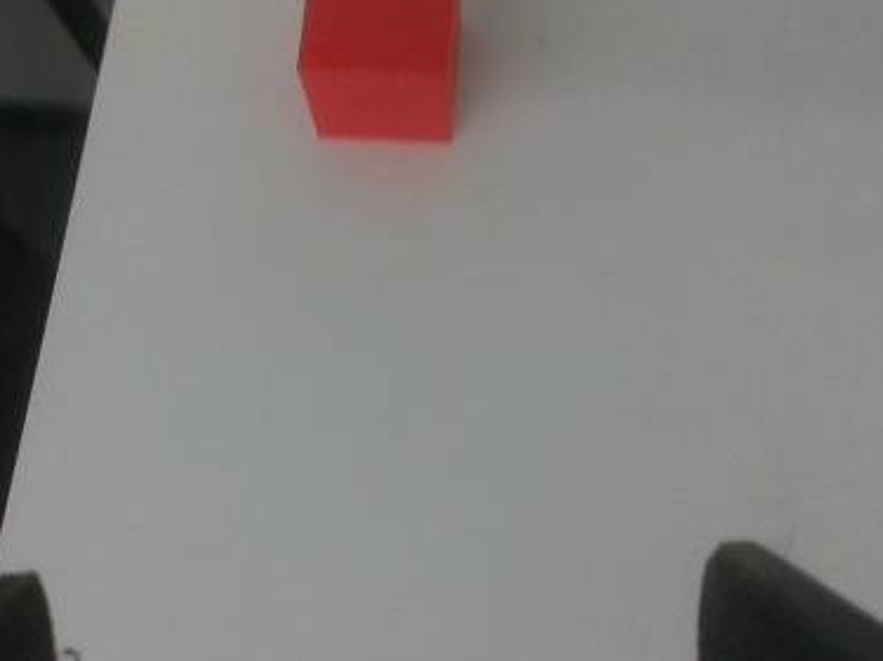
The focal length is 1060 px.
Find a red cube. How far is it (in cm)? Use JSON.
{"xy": [382, 38], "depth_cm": 34.1}
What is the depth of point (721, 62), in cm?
37.4
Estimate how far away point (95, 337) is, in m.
0.381
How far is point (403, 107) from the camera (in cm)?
36.0
